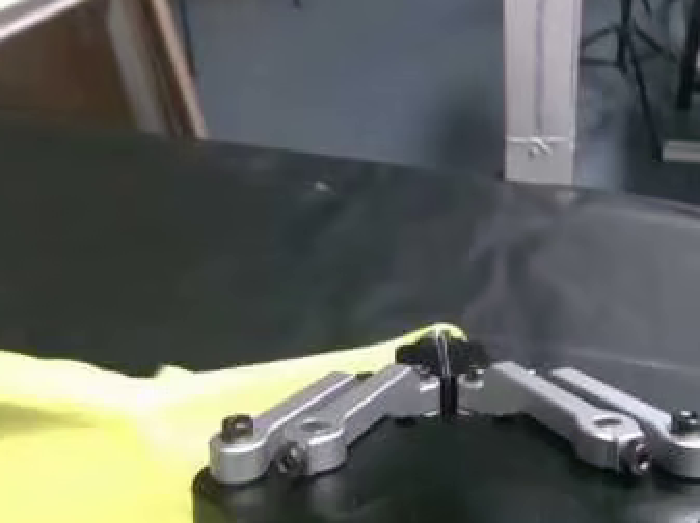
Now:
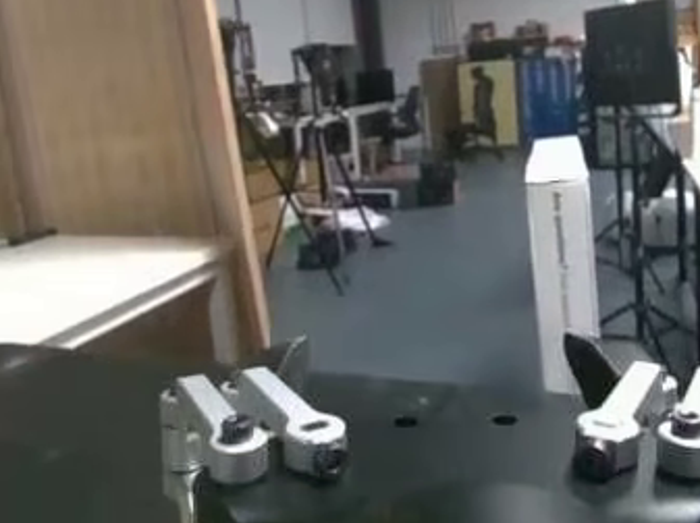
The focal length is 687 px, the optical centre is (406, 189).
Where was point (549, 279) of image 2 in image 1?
[523, 0]
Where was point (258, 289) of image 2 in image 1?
[161, 6]
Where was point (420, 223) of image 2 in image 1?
out of view
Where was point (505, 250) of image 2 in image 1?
out of view
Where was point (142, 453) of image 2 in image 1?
out of view
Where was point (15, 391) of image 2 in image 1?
out of view
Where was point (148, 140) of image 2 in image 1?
out of view
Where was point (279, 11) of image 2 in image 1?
out of view
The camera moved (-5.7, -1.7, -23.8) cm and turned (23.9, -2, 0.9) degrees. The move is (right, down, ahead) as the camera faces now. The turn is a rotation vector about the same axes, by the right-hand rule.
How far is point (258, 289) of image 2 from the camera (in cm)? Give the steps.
In image 1: (161, 6)
Lens distortion: small
With the camera's turn undone = (161, 6) rotated by (-23.9, 2, -0.9) degrees = (192, 302)
Shift in x = 192 − 258 = -66 px
Pixels from centre = 192 − 406 = -214 px
Depth = (focal length × move right − pixels from centre × move ahead) / shift = (687 × (-5.7) − (-214) × (-23.8)) / (-66) = (-3915.9 − 5093.2) / (-66) = -9009.1 / (-66) = 136.5 cm
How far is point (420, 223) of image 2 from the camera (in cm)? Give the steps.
In image 1: out of view, so can't triangulate
Estimated depth ≈ 491.2 cm
